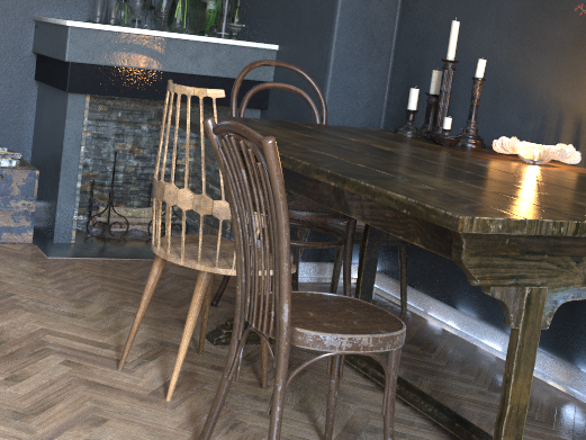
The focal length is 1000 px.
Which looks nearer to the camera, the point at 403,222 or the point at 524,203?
the point at 524,203

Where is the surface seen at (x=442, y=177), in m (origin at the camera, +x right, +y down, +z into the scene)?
(0.35, -0.10, 2.40)

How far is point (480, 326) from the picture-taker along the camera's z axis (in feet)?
12.1

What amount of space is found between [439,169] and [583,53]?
1.03m

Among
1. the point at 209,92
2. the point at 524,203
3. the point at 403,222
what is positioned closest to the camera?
the point at 524,203

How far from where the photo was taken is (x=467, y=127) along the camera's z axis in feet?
11.0

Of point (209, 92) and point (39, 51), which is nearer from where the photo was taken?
point (209, 92)

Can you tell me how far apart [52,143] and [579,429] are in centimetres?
254

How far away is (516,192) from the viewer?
2.29 metres

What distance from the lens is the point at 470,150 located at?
3227 millimetres

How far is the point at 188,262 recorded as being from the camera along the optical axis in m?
2.72

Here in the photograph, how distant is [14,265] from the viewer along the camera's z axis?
12.7ft

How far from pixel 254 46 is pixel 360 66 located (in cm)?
55

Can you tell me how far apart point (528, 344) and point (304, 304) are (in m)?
0.50

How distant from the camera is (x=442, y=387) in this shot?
10.4 feet

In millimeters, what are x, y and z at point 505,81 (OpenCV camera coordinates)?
(761, -499, 3634)

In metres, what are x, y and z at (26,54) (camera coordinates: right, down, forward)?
(-1.26, -0.78, 4.61)

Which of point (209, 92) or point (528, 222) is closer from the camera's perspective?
point (528, 222)

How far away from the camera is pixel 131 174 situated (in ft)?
16.2

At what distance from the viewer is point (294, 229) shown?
4355 mm

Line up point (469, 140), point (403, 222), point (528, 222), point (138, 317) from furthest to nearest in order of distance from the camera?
point (469, 140)
point (138, 317)
point (403, 222)
point (528, 222)

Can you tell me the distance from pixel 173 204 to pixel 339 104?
64.0 inches

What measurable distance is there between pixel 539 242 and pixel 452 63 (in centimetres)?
133
